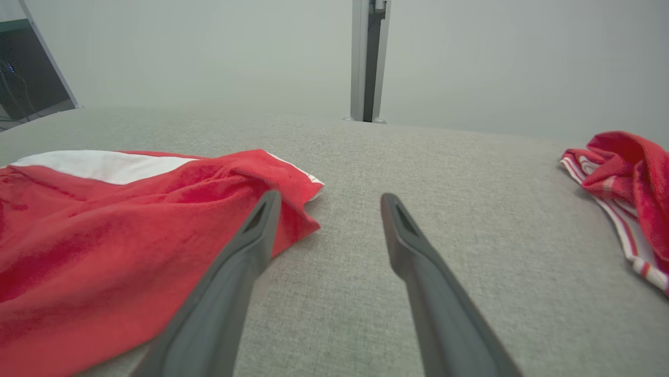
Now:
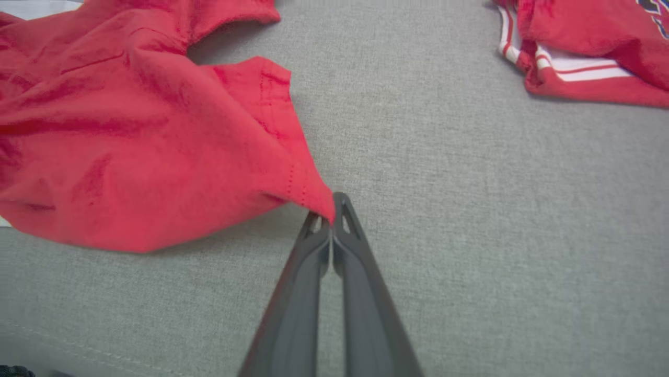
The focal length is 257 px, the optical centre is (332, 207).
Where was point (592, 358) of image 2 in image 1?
out of view
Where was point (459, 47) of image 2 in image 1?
[580, 258]
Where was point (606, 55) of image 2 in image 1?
out of view
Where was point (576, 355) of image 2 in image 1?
out of view
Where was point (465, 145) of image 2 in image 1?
out of view
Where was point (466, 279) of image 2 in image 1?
out of view
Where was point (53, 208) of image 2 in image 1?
out of view
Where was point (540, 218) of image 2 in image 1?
out of view
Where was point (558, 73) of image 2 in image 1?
out of view
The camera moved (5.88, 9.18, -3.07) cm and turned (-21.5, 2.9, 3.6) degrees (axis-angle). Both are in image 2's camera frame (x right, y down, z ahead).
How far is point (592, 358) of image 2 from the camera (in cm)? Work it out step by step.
In image 1: out of view, so can't triangulate
Estimated depth ≈ 11.4 cm
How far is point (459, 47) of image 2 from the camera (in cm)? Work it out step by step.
In image 1: (580, 258)
Lens distortion: too large to triangulate
Estimated depth ≈ 21.2 cm
